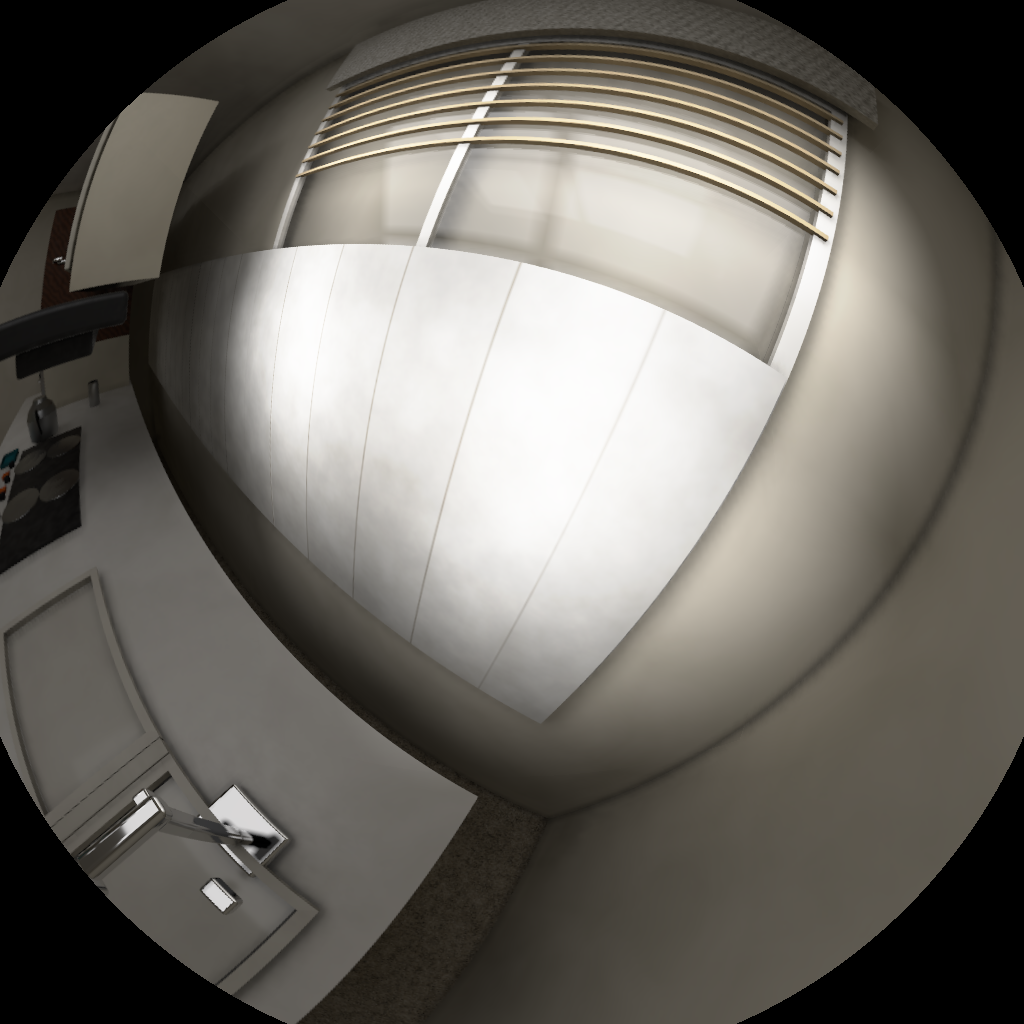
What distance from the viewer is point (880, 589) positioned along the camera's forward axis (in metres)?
0.331

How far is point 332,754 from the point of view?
449 millimetres

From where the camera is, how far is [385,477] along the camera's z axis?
602mm

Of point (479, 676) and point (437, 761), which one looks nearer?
point (479, 676)

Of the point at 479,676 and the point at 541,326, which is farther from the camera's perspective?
the point at 479,676

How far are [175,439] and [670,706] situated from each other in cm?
313.6

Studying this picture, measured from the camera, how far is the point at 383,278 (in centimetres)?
45.5

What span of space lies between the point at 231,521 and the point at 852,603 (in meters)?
2.221

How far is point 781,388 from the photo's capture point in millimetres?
298

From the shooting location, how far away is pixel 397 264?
0.436 meters

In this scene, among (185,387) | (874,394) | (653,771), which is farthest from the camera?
(185,387)

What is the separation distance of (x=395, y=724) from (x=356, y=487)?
115.9 centimetres

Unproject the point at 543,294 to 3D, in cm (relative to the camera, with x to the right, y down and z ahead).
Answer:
(4.1, -28.6, 37.8)

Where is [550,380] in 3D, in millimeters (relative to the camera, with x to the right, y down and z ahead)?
(51, -173, 420)

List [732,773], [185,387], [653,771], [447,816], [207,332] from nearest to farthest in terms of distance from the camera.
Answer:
[447,816]
[732,773]
[653,771]
[207,332]
[185,387]

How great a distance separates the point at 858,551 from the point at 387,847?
931 millimetres

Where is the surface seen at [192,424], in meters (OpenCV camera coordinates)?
(-1.575, -0.431, 1.089)

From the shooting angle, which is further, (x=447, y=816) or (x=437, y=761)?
(x=437, y=761)

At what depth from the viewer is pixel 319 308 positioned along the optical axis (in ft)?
1.746

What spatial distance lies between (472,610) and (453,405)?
379 millimetres

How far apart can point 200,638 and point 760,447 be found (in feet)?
3.679

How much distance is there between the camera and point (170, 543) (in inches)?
24.12

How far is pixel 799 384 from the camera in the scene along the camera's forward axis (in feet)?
1.069
